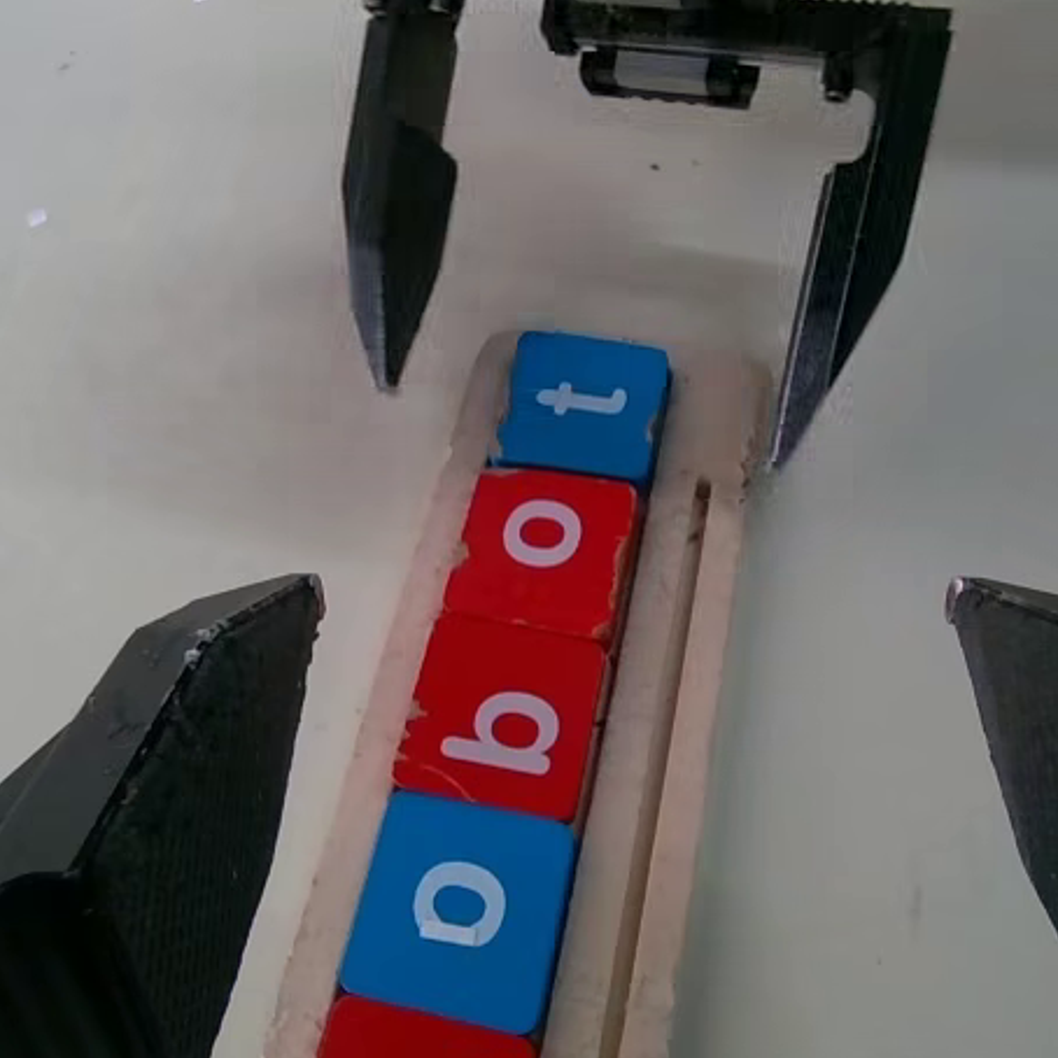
How far is the red letter block at column 546, row 537 from where the picture was taken? Report lengths in metres. -> 0.170
gripper aperture needed for the red letter block at column 546, row 537? Report lengths in metres. -> 0.031
